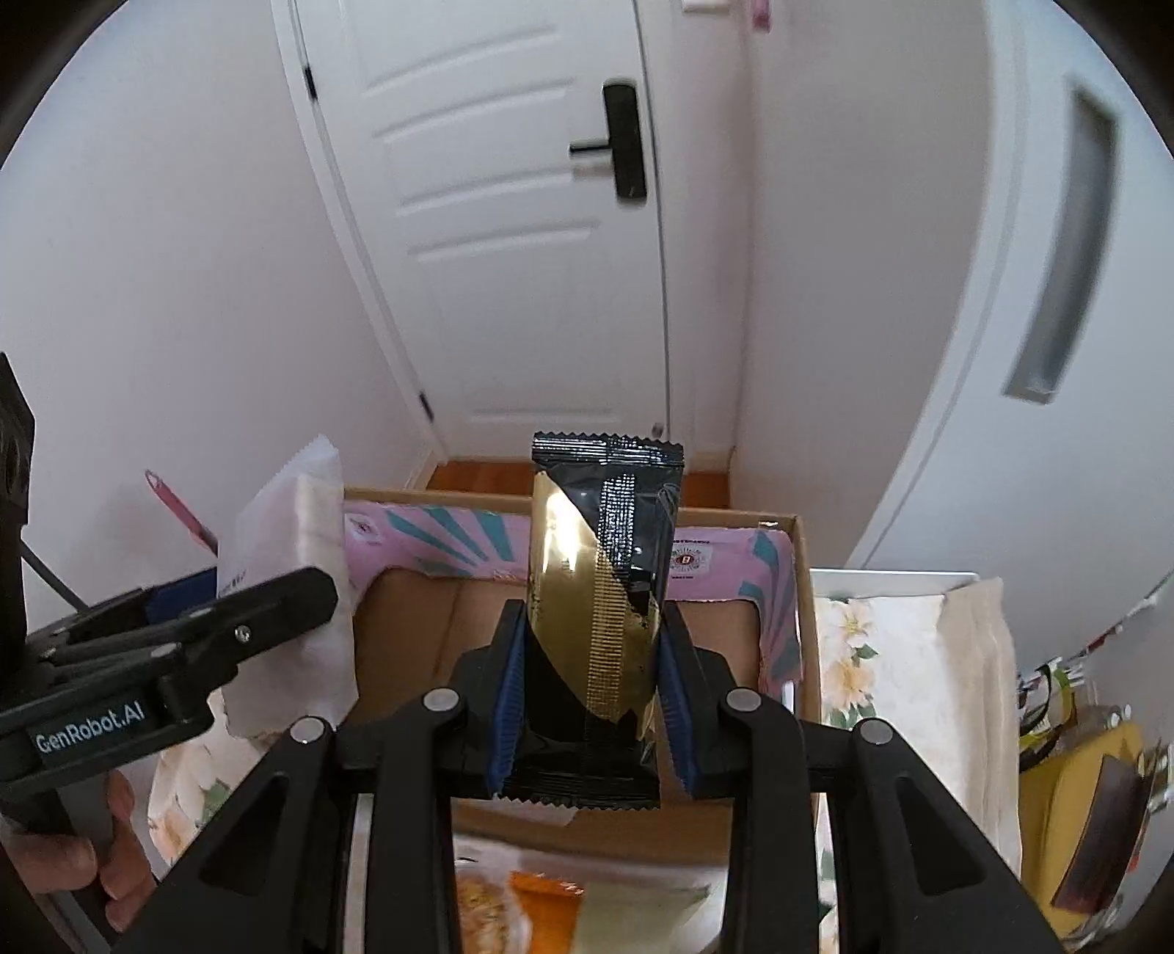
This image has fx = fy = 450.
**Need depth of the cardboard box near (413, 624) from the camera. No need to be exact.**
about 30 cm

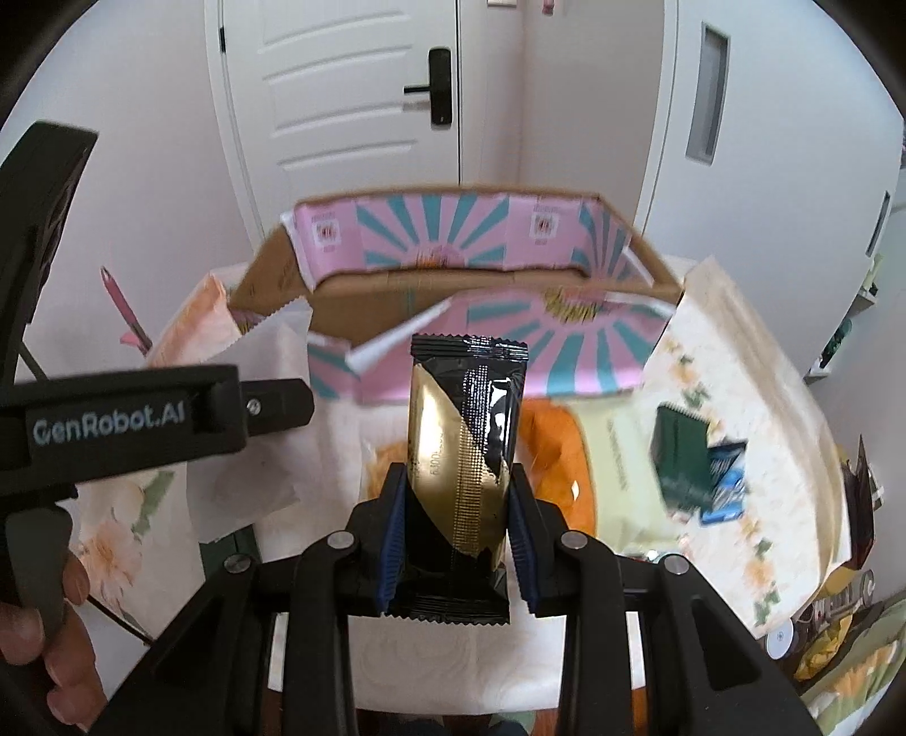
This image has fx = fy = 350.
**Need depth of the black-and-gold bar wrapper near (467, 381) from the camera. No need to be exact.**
about 11 cm

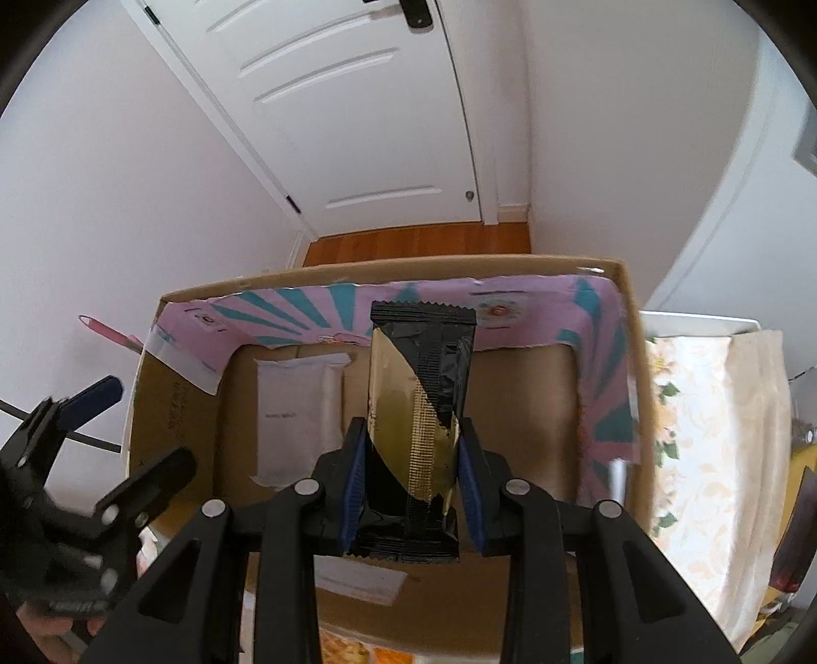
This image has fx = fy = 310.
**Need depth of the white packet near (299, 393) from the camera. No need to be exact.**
about 21 cm

